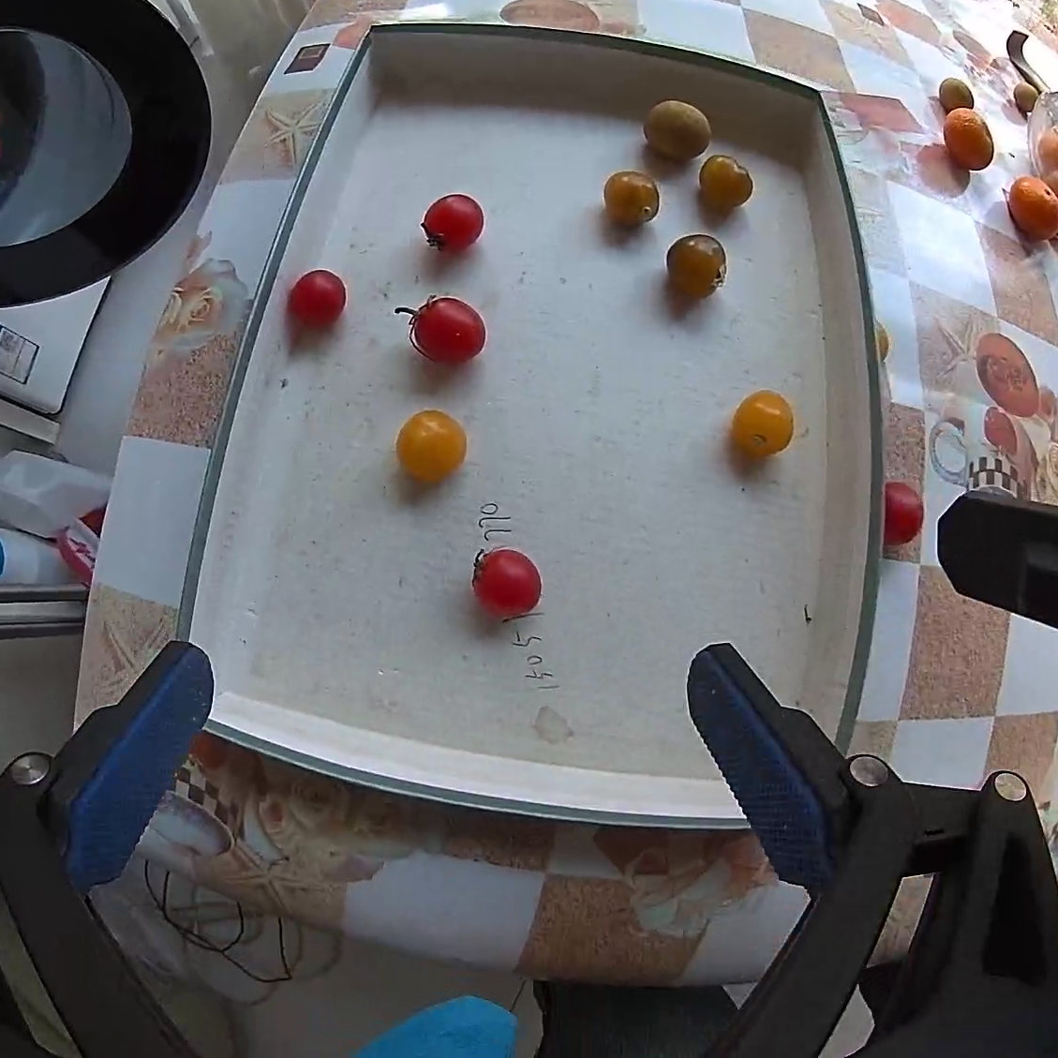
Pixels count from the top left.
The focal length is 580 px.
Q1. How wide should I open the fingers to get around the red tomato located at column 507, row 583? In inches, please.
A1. 0.8in.

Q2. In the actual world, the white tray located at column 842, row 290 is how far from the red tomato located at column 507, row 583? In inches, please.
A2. 6.6in.

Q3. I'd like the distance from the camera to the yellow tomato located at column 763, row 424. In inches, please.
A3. 6.6in.

